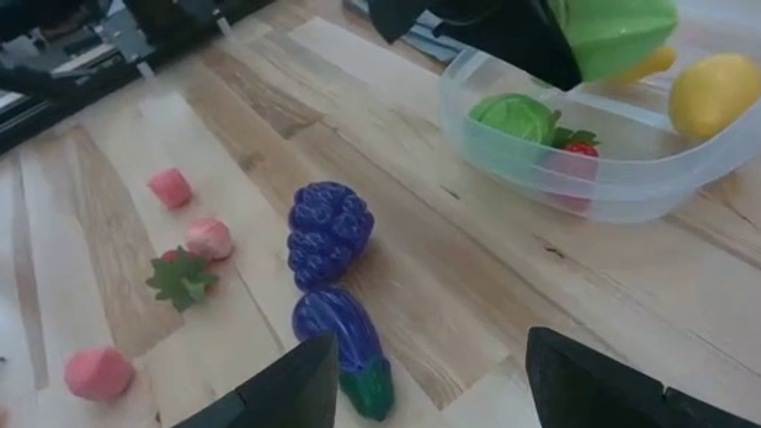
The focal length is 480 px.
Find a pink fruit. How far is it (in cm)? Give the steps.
Pixel: (98, 371)
Edges: (98, 348), (98, 401)
Apparent size = 401 - 348 = 53 px
Physical size ≈ 2.9 cm
Distance from the camera = focal length · physical size / apparent size = 480 · 2.9 / 53 = 26.3 cm
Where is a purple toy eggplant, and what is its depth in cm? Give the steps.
Pixel: (331, 312)
Edges: (307, 294), (393, 399)
Apparent size = √((393 - 307)² + (399 - 294)²) = 136 px
Physical size ≈ 6.8 cm
Distance from the camera = focal length · physical size / apparent size = 480 · 6.8 / 136 = 24.0 cm
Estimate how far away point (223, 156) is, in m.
0.404
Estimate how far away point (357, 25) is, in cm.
49.0
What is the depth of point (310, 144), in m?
0.379
